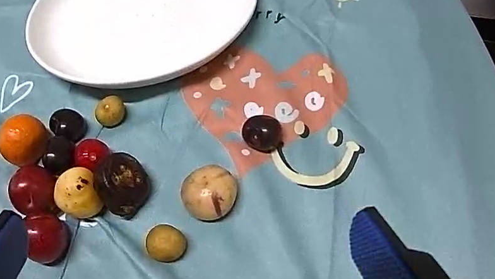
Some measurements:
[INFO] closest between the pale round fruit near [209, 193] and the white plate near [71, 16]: pale round fruit
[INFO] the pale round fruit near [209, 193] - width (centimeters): 4
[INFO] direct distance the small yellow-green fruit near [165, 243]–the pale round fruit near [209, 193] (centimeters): 5
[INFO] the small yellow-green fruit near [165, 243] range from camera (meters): 0.25
